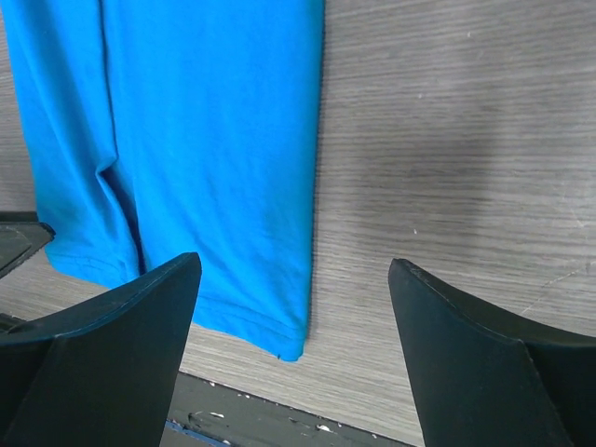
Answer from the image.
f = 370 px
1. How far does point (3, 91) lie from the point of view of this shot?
26.9 centimetres
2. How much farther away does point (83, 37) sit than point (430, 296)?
10.8 centimetres
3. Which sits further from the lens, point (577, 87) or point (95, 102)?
Point (95, 102)
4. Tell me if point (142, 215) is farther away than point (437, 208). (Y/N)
Y
